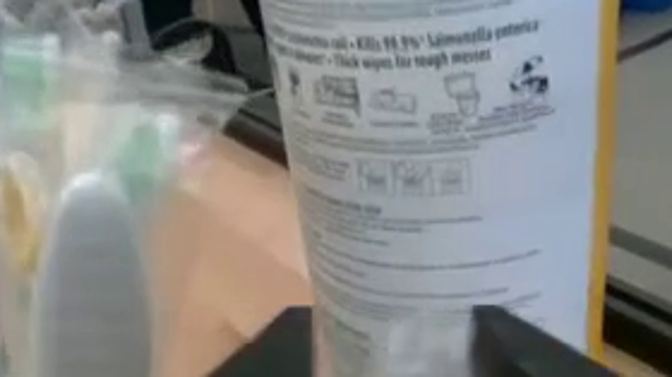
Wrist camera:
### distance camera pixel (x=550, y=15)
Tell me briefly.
It's roughly 7.8 in from the lens.

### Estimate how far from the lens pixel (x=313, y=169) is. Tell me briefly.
Around 9.2 in.

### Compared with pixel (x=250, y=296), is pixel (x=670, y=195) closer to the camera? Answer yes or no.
No

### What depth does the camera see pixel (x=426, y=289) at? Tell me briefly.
That's 9.2 in.

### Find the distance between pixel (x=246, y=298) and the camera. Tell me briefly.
The depth is 15.8 in.

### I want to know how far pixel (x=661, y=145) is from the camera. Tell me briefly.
Looks like 88.0 in.

